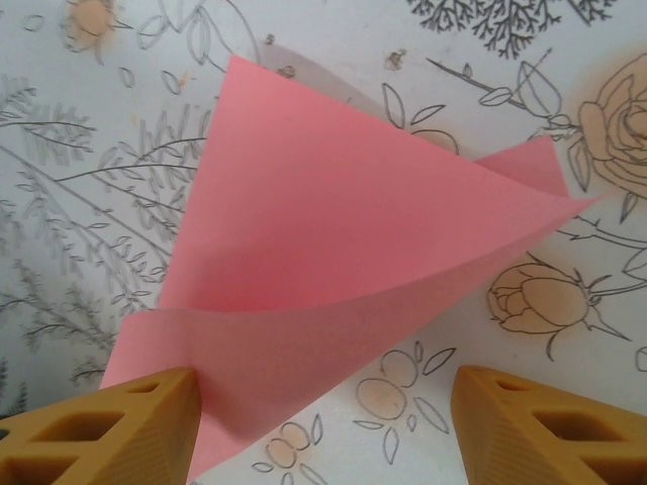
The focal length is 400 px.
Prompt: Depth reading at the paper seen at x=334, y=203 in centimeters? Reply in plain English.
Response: It's 8.6cm away.

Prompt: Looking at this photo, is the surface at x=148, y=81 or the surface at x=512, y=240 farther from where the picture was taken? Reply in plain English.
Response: The more distant is the surface at x=148, y=81.

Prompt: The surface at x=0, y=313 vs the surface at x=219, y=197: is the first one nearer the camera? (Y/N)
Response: N

